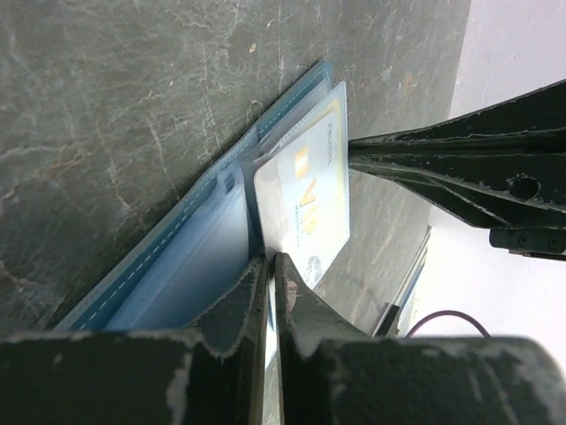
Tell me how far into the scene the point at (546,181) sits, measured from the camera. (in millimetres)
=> 126 millimetres
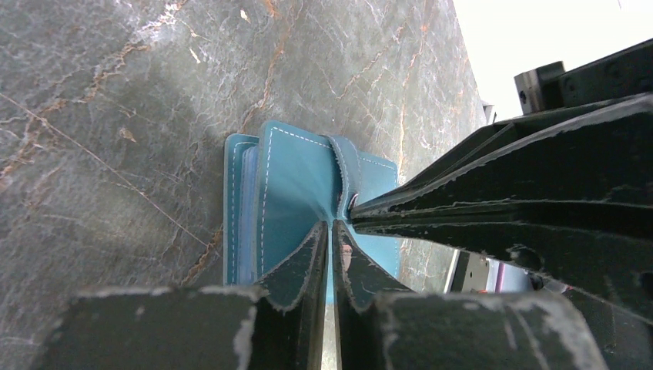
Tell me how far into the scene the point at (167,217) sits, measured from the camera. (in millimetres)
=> 113 millimetres
